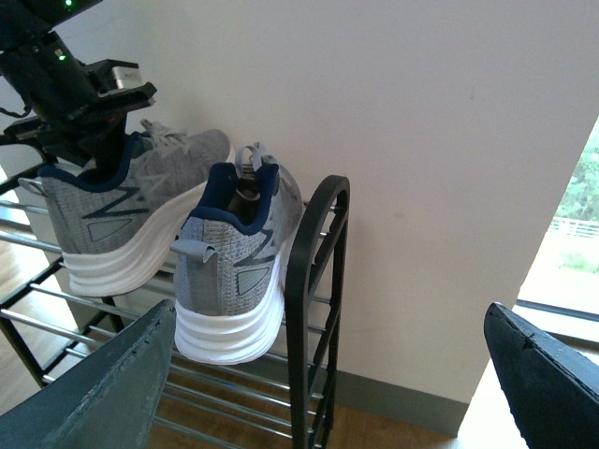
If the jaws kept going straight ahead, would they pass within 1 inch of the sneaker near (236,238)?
no

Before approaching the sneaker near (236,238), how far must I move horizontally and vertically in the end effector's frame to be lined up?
2.0 inches to the left / 2.5 inches down

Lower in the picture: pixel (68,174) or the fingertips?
the fingertips

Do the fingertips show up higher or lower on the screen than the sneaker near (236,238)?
lower

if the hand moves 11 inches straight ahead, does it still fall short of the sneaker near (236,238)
no

